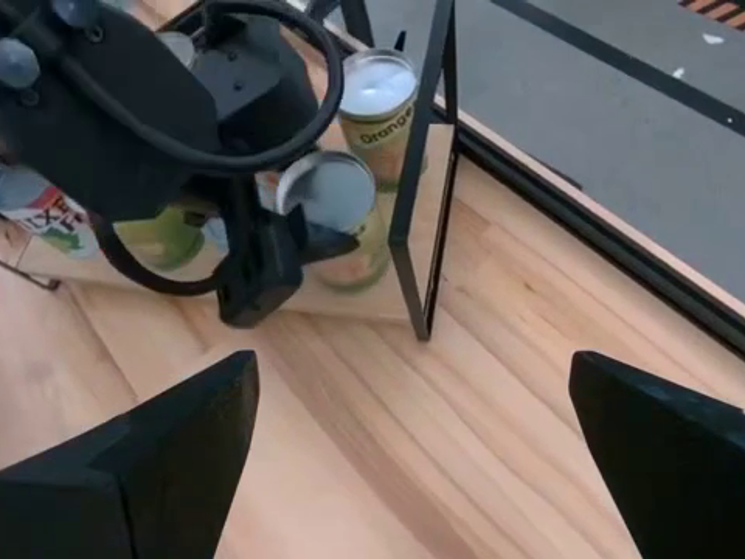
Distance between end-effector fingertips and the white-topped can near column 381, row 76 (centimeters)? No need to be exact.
Approx. 32 centimeters.
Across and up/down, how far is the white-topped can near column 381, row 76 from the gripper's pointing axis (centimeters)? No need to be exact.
Left by 1 centimeter, up by 7 centimeters.
